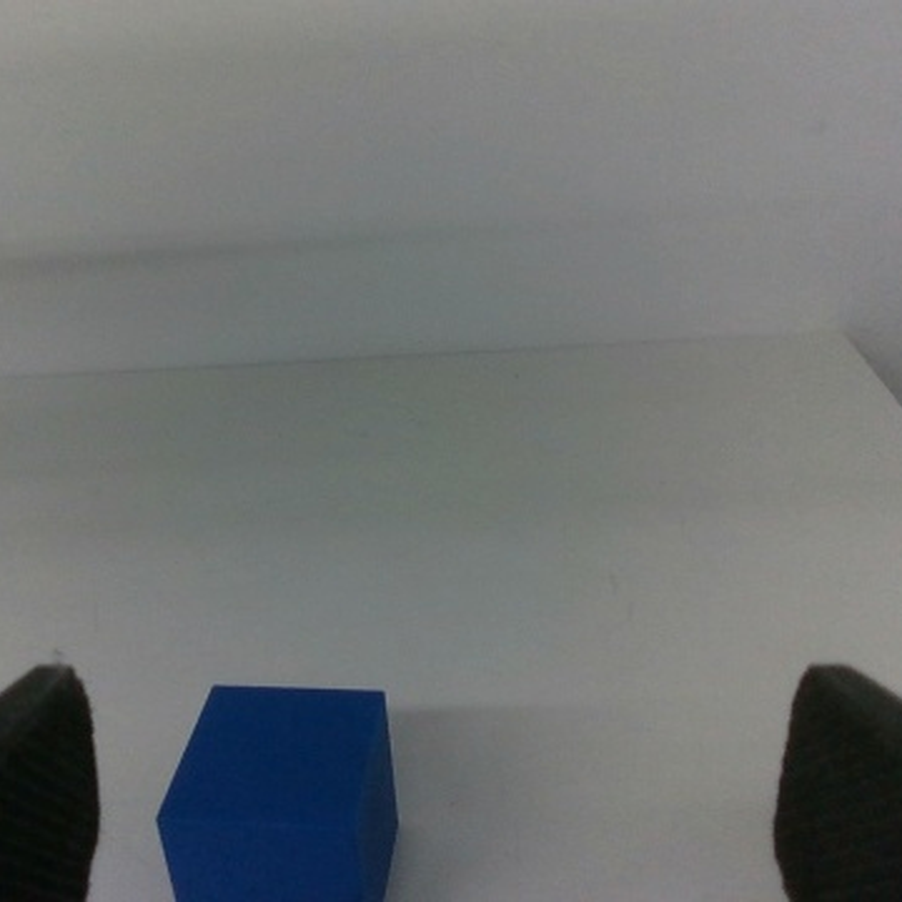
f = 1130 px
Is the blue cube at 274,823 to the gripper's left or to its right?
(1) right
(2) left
2
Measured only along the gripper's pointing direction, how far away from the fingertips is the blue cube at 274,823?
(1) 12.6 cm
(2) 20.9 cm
1
